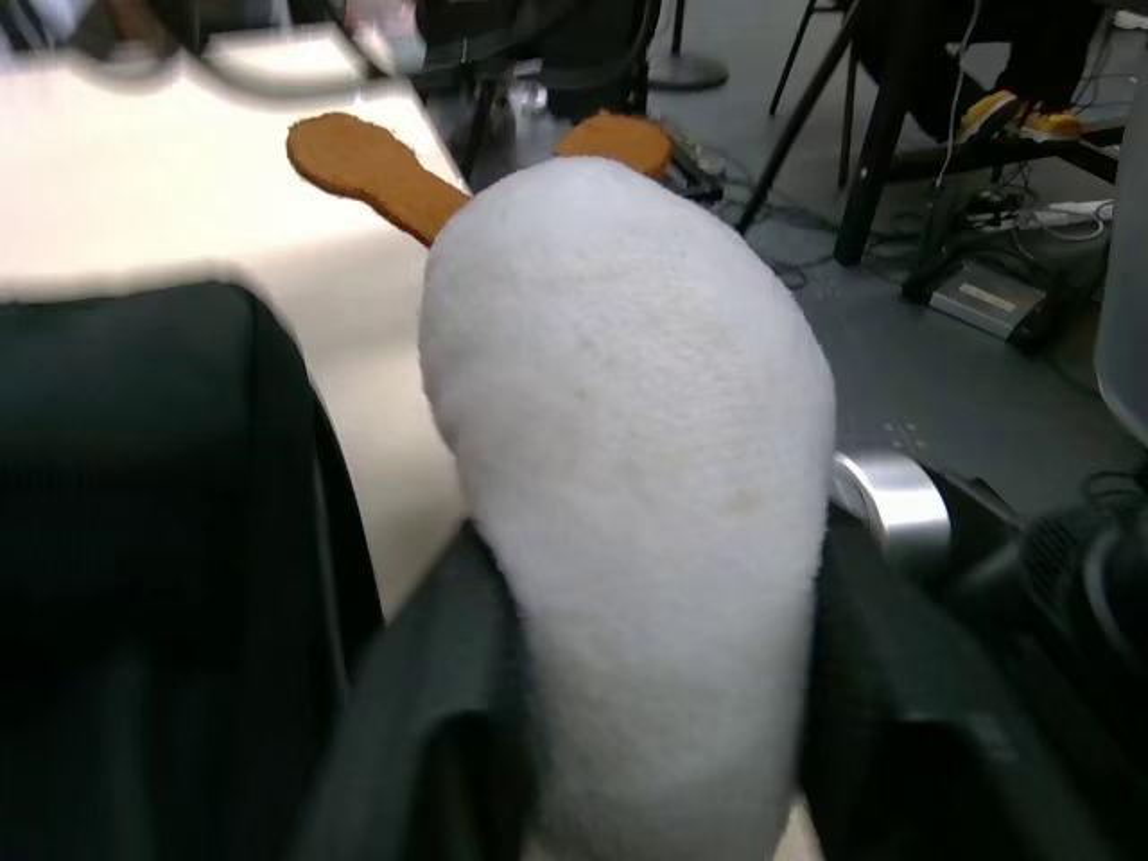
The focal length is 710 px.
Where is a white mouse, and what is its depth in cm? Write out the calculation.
Location: (628, 377)
Edge pixels: (493, 548), (827, 469)
Apparent span = √((827 - 493)² + (548 - 469)²) = 343 px
Real span ≈ 3.4 cm
Depth = focal length · real span / apparent span = 710 · 3.4 / 343 = 7.0 cm
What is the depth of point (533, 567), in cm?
6.7
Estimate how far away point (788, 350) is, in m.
0.07
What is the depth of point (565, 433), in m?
0.07
